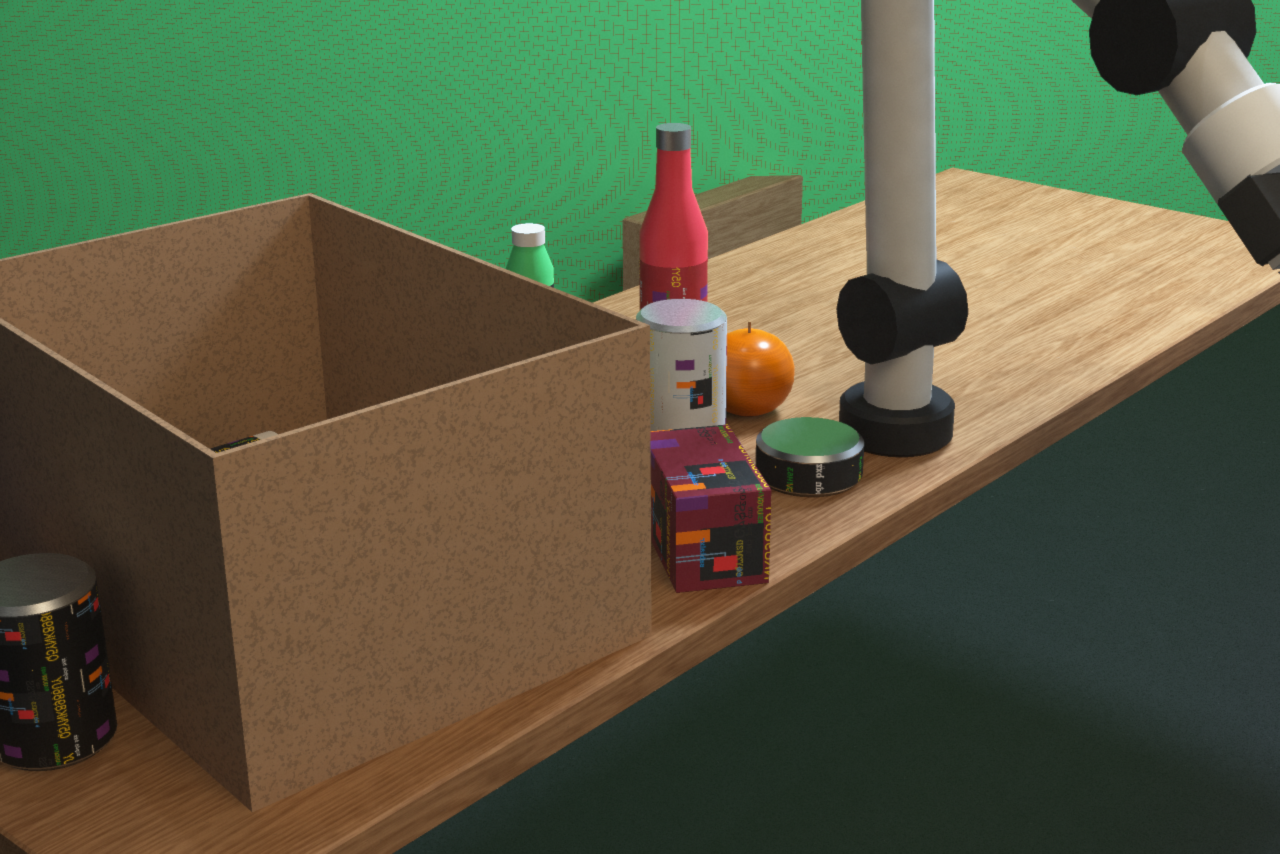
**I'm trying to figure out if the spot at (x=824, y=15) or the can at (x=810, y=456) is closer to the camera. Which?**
can at (x=810, y=456)

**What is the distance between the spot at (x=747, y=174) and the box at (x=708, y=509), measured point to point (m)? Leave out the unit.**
2.88

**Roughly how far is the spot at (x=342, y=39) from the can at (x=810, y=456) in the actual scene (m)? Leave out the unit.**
2.74

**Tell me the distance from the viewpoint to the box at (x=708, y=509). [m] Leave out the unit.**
1.22

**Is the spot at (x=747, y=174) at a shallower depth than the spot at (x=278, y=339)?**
nope

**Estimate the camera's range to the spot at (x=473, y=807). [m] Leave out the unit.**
2.32

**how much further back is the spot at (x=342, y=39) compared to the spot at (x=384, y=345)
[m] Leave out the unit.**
2.51

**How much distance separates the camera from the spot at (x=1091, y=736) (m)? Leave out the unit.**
2.46

